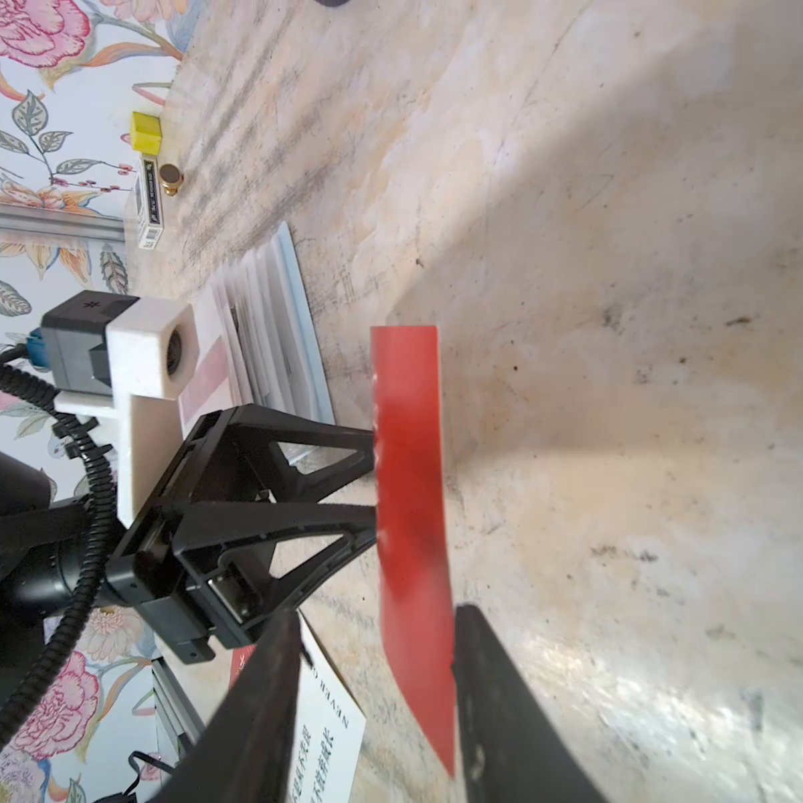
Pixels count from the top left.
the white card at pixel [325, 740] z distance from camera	29.9 cm
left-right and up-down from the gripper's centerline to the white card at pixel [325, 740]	3.4 cm left, 24.3 cm down
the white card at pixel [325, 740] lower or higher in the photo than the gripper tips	lower
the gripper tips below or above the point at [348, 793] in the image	above
